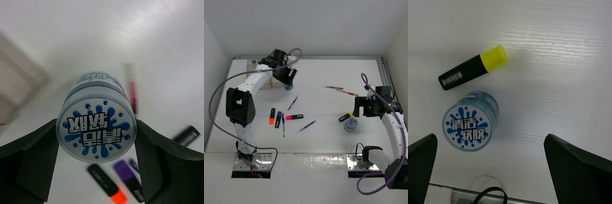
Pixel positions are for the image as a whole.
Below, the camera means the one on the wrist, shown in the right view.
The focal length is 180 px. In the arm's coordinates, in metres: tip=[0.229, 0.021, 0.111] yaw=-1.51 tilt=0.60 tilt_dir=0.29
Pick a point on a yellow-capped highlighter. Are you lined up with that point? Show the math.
Yellow-capped highlighter: at (473, 67)
Spot straight below the gripper: (504, 102)
Gap right in the image: about -0.041 m
Gap up in the image: about 0.053 m
Image right, in the arm's axes = (cos(yaw), sin(yaw)) = (cos(-1.51), sin(-1.51)) = (0.061, -0.998)
Image up, in the arm's axes = (-sin(yaw), cos(yaw)) = (0.998, 0.061)
Move = gap right * image right + gap up * image up = -0.041 * (0.061, -0.998) + 0.053 * (0.998, 0.061) = (0.050, 0.044) m
Target = tip + move = (0.229, 0.021) + (0.050, 0.044) = (0.279, 0.065) m
Distance to move = sqrt(0.050^2 + 0.044^2) = 0.067 m
Lined up (within 0.02 m)? 0.067 >= 0.02, so no
